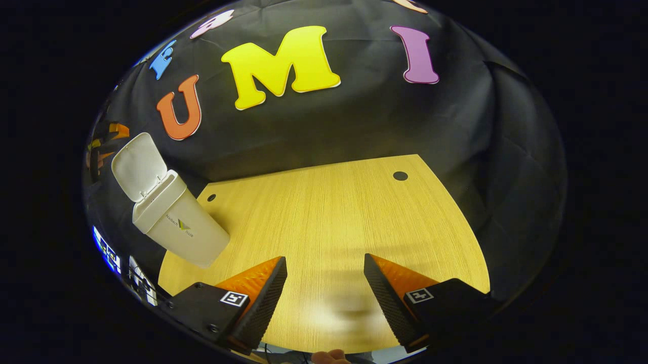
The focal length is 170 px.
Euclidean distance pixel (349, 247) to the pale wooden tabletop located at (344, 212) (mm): 122
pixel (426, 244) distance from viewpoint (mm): 314
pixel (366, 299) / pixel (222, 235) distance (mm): 429
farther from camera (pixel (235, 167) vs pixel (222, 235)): pixel (235, 167)
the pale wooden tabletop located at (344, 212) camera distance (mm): 451
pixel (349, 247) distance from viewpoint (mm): 360
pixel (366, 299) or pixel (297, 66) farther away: pixel (297, 66)
